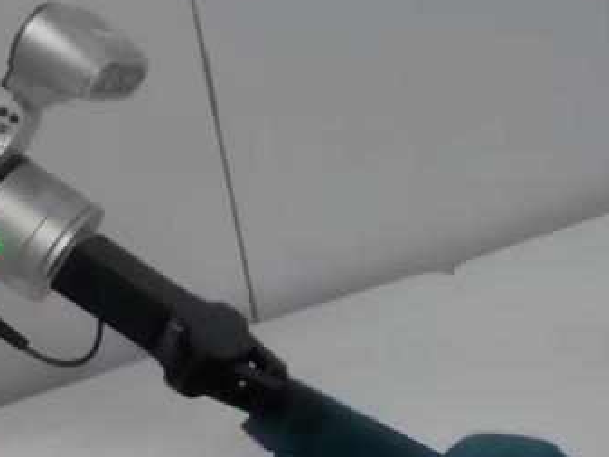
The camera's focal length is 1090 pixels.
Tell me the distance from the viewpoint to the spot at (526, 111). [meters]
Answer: 0.942
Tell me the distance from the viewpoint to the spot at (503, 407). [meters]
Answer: 0.702
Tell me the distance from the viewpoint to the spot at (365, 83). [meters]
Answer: 0.879
